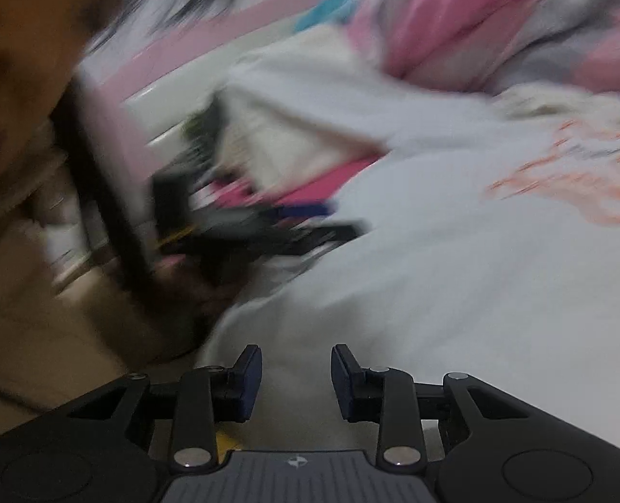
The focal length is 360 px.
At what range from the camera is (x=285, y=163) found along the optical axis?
0.53 m

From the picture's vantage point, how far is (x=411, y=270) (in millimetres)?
214

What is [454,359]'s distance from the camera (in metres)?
0.14

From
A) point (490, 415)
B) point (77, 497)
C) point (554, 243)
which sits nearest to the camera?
point (77, 497)

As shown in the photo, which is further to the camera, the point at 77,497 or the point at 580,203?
the point at 580,203

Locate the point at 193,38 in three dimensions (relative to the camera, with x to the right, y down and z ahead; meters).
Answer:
(-0.445, -0.837, 1.166)

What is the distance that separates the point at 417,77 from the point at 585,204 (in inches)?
15.89

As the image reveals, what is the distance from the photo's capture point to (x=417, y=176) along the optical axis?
0.33 meters

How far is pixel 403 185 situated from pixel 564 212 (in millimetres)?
167

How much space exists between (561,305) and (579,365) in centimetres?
3.6

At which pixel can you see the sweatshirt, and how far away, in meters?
[469, 275], 0.185 meters

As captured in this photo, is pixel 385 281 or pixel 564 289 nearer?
pixel 564 289

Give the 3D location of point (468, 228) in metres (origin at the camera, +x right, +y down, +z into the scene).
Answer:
(0.104, -0.016, 0.219)

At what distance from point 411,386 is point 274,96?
1.758 feet

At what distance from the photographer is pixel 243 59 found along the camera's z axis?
0.57 meters

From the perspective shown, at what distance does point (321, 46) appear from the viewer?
55.4cm

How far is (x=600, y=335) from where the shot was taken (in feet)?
0.36

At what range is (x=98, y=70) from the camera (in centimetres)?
104.1
